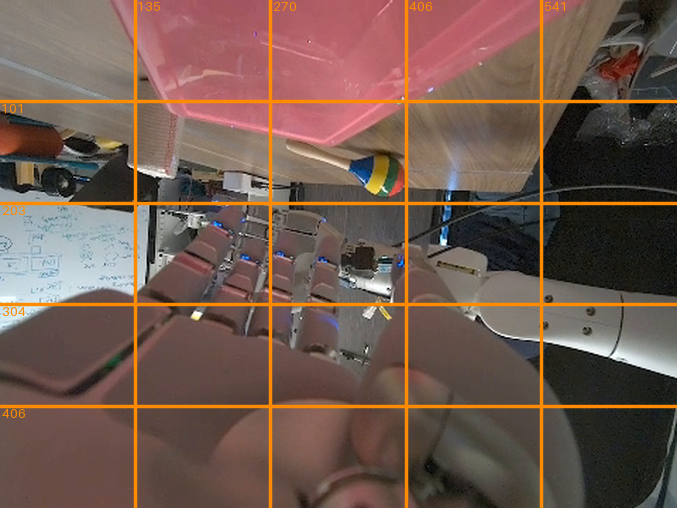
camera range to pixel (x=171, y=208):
201 cm
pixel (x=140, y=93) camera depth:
29 cm
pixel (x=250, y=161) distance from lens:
66 cm
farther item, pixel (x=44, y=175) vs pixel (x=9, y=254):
Pixel (x=9, y=254)
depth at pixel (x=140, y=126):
29 cm
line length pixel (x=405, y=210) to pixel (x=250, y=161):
130 cm
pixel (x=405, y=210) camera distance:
183 cm
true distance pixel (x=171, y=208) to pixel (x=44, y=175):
148 cm
